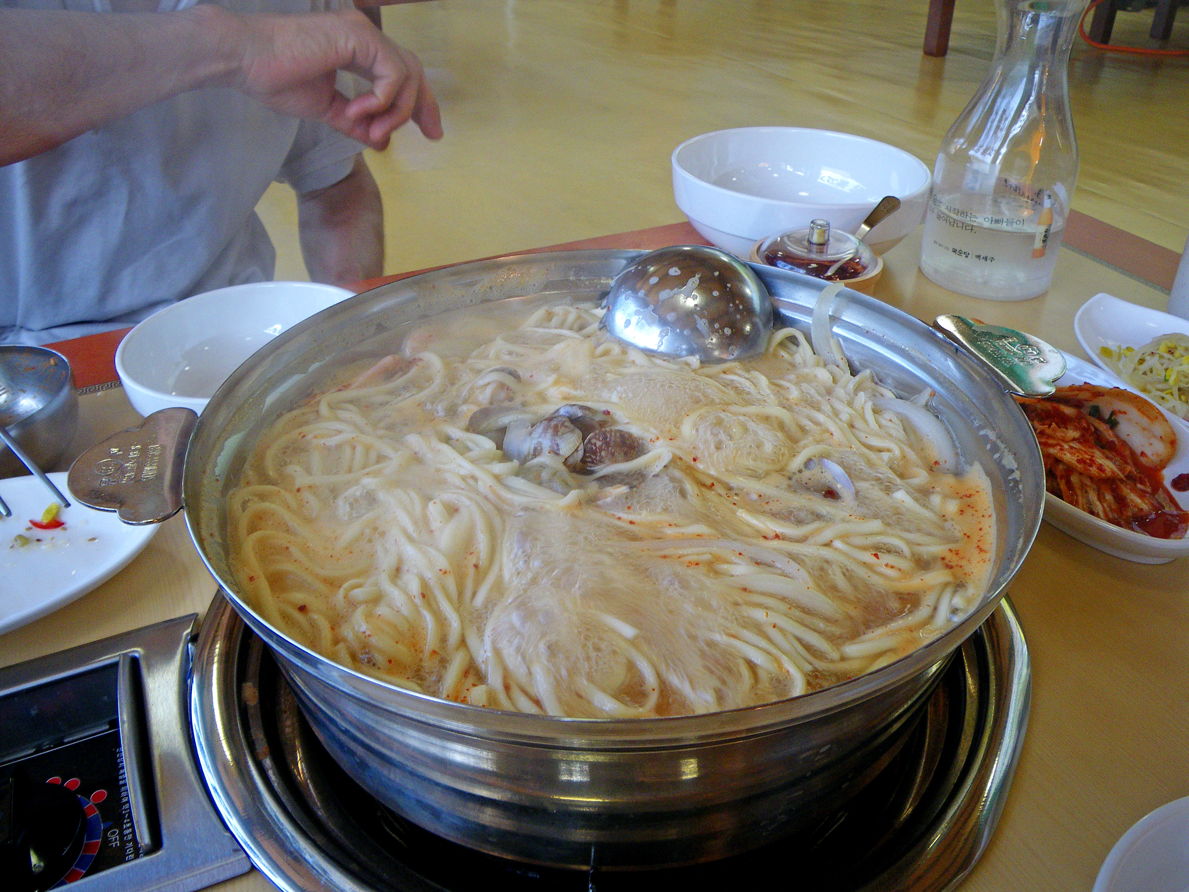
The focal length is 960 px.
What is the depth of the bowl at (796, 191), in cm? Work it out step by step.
Endpoints: (673, 192), (928, 192)
Physical size ≈ 19.5 cm
Size in the image = 928 - 673 = 255 px
Distance from the camera = focal length * physical size / size in the image = 960 * 19.5 / 255 = 73.4 cm
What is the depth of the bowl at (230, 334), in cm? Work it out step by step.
Endpoints: (139, 414), (313, 282)
Physical size ≈ 12.1 cm
Size in the image = sqrt((313 - 139)^2 + (414 - 282)^2) = 218 px
Distance from the camera = focal length * physical size / size in the image = 960 * 12.1 / 218 = 53.3 cm
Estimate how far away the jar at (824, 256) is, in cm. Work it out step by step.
Endpoints: (758, 240), (880, 273)
Physical size ≈ 8.2 cm
Size in the image = sqrt((880 - 758)^2 + (273 - 240)^2) = 126 px
Distance from the camera = focal length * physical size / size in the image = 960 * 8.2 / 126 = 62.5 cm
